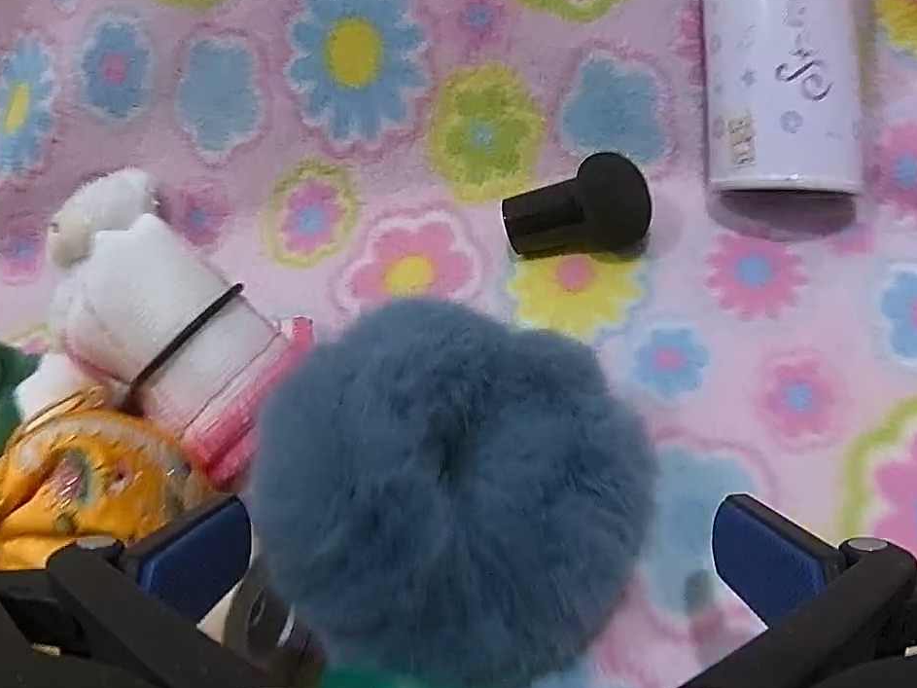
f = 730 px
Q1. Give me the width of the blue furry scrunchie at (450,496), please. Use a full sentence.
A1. The true width of the blue furry scrunchie at (450,496) is 99 millimeters.

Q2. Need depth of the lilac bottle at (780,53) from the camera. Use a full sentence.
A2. In this image, the depth of the lilac bottle at (780,53) is roughly 234 millimeters.

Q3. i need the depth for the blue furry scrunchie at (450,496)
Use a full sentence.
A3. From the lens, the blue furry scrunchie at (450,496) is about 165 millimeters away.

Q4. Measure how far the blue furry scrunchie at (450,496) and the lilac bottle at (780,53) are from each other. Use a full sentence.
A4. The vector from the blue furry scrunchie at (450,496) to the lilac bottle at (780,53) has a length of 191 millimeters.

